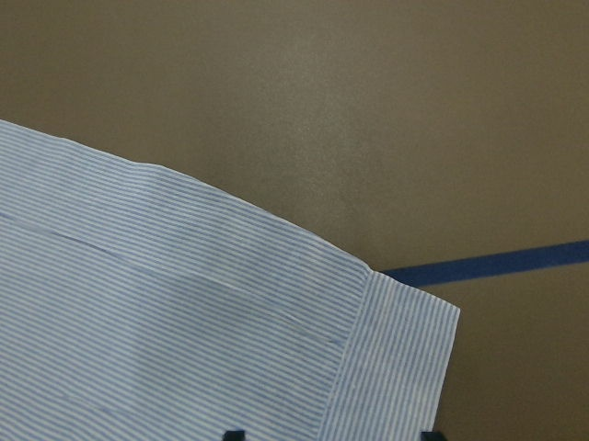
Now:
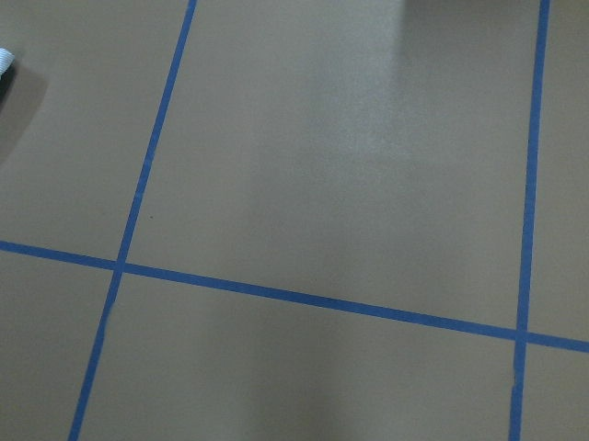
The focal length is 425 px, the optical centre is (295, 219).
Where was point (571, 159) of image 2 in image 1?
out of view
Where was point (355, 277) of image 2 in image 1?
[395, 220]
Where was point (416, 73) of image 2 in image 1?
out of view
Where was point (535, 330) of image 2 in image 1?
out of view
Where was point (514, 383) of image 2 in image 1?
out of view
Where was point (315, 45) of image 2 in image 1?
out of view
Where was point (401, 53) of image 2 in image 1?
out of view
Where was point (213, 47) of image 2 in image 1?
out of view
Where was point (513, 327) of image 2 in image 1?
out of view
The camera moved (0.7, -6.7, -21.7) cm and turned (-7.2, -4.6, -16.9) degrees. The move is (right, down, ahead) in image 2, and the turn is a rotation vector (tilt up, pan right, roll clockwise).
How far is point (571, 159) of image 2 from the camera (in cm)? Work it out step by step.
Match in image 1: out of view, so can't triangulate
Estimated depth ≈ 42.8 cm
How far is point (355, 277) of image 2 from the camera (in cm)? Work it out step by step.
Match in image 1: (395, 220)
Lens distortion: small
Corrected for the turn = (395, 220) rotated by (7.2, 4.6, 16.9) degrees = (435, 202)
Parallax in x = 435 − 355 = 80 px
Pixels from centre = 435 − 295 = 140 px
Depth = (focal length × move right − pixels from centre × move ahead) / parallax = (425 × 0.7 − 140 × (-21.7)) / 80 = (297.5 − (-3038)) / 80 = 3335.5 / 80 = 41.7 cm
